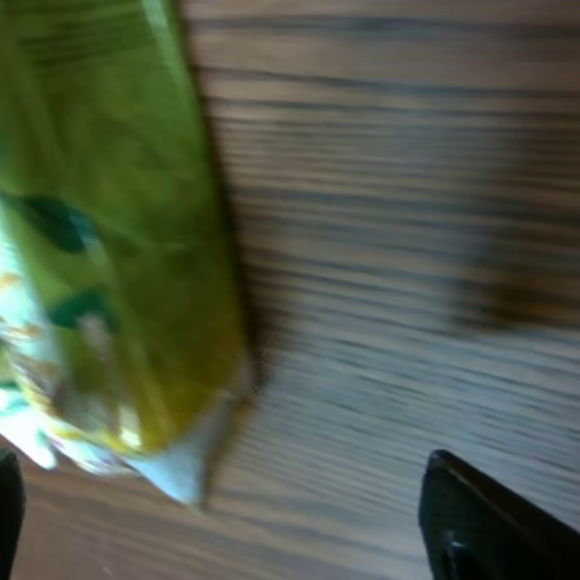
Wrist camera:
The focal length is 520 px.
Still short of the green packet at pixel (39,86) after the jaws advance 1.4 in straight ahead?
No.
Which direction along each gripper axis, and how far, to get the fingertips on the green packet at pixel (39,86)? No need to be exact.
Left: 3 cm, up: 7 cm and forward: 2 cm.
